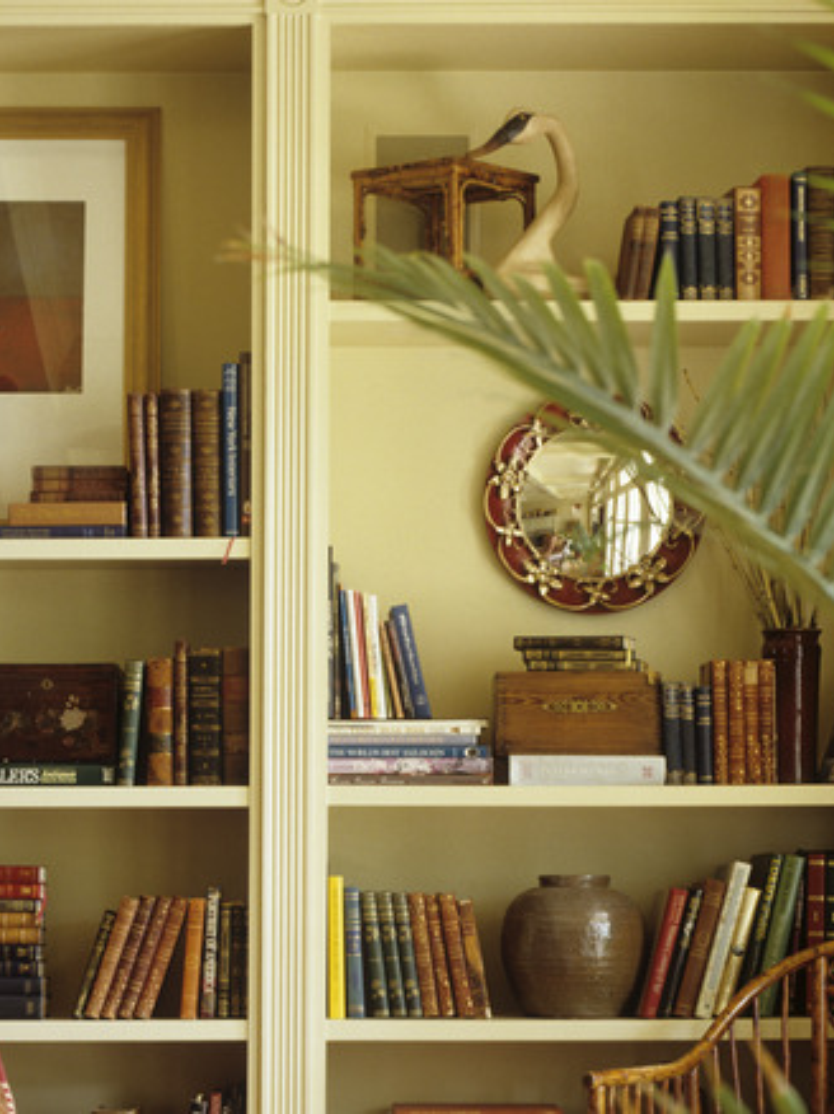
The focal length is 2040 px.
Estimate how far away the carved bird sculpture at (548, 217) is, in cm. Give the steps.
Endpoints: (504, 121), (545, 278)
Physical span ~ 30.3 cm
Span in pixels = sqrt((545 - 504)**2 + (278 - 121)**2) = 162 px
Distance = focal length * physical span / span in pixels = 2040 * 30.3 / 162 = 381.6 cm
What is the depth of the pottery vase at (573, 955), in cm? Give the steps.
Endpoints: (500, 946), (644, 946)
Physical span ~ 25.6 cm
Span in pixels = 644 - 500 = 144 px
Distance = focal length * physical span / span in pixels = 2040 * 25.6 / 144 = 362.7 cm
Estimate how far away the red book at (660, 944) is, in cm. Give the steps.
Endpoints: (680, 887), (644, 1018)
Physical span ~ 24.6 cm
Span in pixels = sqrt((680 - 644)**2 + (1018 - 887)**2) = 136 px
Distance = focal length * physical span / span in pixels = 2040 * 24.6 / 136 = 369.0 cm
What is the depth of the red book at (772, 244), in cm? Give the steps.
Endpoints: (772, 174), (777, 300)
Physical span ~ 23.3 cm
Span in pixels = sqrt((777 - 772)**2 + (300 - 174)**2) = 126 px
Distance = focal length * physical span / span in pixels = 2040 * 23.3 / 126 = 377.2 cm
